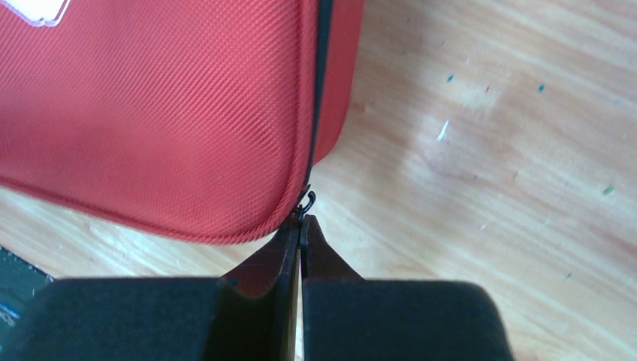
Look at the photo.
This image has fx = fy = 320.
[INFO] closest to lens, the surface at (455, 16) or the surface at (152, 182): surface at (152, 182)
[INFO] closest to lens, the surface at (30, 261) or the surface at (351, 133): surface at (351, 133)
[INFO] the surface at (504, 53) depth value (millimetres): 168
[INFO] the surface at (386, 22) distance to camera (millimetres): 178
